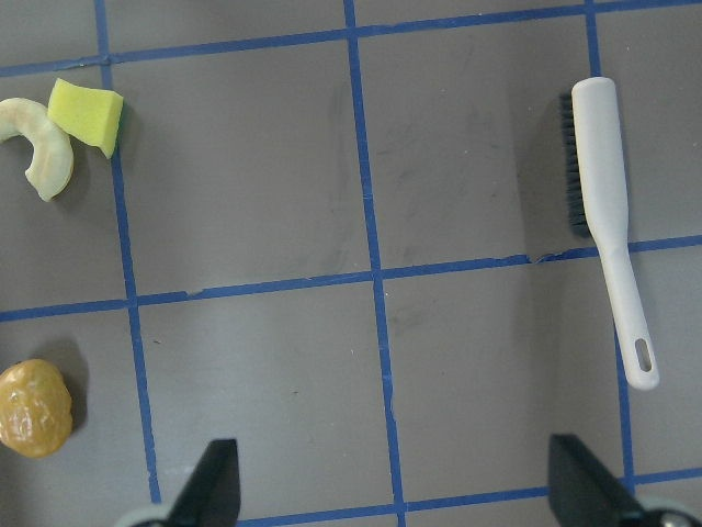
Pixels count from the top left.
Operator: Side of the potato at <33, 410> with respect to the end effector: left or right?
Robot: left
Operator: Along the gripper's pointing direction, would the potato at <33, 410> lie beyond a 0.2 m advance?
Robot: Yep.
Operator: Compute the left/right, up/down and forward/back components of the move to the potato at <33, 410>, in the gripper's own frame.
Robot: Left 0.303 m / down 0.103 m / forward 0.285 m.
